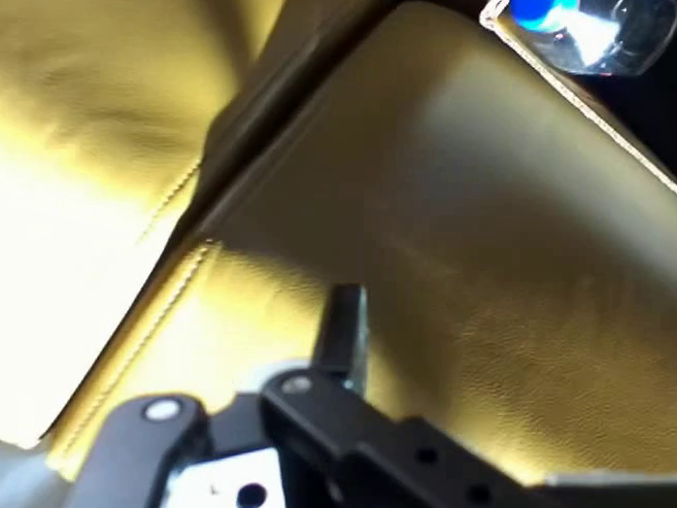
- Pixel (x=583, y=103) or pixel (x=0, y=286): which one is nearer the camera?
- pixel (x=0, y=286)
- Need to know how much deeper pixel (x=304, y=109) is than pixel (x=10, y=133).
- 9 cm
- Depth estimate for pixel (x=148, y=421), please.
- 11 cm
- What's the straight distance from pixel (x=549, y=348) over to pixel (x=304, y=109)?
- 17 cm
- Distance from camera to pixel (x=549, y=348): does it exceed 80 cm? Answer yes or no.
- no
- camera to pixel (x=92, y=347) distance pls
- 32 cm
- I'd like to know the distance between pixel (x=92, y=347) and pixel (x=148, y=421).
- 22 cm
